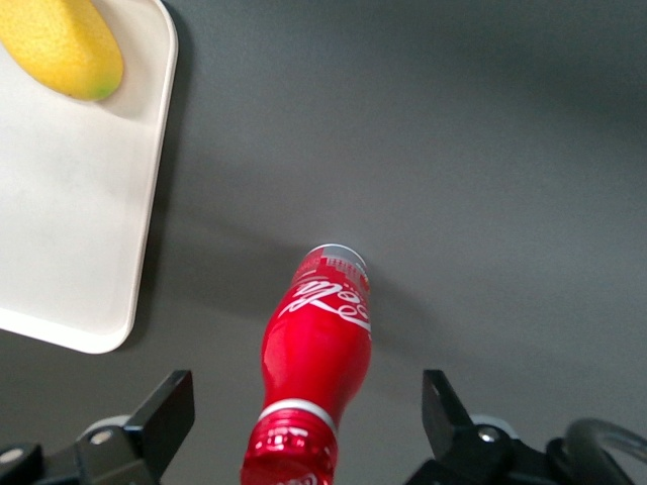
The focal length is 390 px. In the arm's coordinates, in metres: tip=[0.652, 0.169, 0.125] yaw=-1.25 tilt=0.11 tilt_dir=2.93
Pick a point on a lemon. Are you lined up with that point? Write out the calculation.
Lemon: pixel (64, 44)
Spot straight below the gripper: (303, 376)
Error right in the image ≈ -0.139 m
Error up in the image ≈ 0.149 m
Image right, in the arm's axes = (cos(yaw), sin(yaw)) = (cos(-1.25), sin(-1.25)) = (0.315, -0.949)
Image up, in the arm's axes = (-sin(yaw), cos(yaw)) = (0.949, 0.315)
Move = error right * image right + error up * image up = -0.139 * (0.315, -0.949) + 0.149 * (0.949, 0.315) = (0.098, 0.179) m
Goal = tip + move = (0.652, 0.169) + (0.098, 0.179) = (0.750, 0.348) m
Distance to move = sqrt(0.098^2 + 0.179^2) = 0.204 m
Lined up (within 0.02 m)? 0.204 >= 0.02, so no
